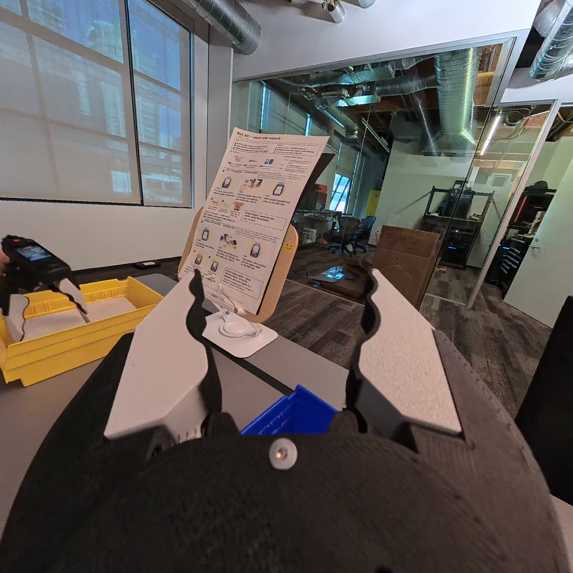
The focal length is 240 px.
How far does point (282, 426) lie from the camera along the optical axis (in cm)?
39.0

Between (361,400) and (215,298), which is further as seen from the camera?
(215,298)

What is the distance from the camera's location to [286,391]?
0.524m

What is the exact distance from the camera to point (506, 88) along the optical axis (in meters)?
2.411

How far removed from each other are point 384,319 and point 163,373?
7.8 centimetres

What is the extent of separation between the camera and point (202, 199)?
11.969 ft

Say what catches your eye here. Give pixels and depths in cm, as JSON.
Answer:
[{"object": "blue bin", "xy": [295, 412], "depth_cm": 41.0}, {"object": "wooden stand", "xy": [286, 258], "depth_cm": 51.7}, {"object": "yellow bin", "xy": [77, 338], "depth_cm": 47.8}]

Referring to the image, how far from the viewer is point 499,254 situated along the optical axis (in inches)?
185.06

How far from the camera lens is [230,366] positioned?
570 millimetres

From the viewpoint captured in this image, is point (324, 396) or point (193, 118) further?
point (193, 118)

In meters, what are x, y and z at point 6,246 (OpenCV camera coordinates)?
(-0.488, -0.069, 0.419)

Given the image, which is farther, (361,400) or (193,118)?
(193,118)

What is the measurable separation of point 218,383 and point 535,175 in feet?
22.256

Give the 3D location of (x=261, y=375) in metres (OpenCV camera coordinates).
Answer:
(-0.058, 0.206, 0.556)

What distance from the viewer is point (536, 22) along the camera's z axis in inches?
80.85

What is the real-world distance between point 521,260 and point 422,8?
369.2 centimetres

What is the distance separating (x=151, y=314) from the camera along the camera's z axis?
95 mm
